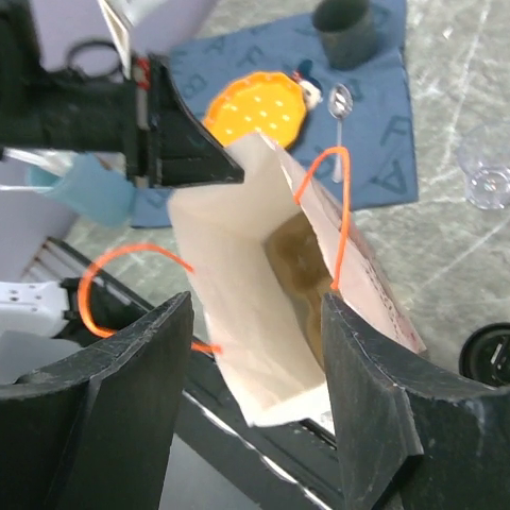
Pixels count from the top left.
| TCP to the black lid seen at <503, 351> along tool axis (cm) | 10.3 |
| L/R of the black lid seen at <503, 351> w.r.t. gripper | right |
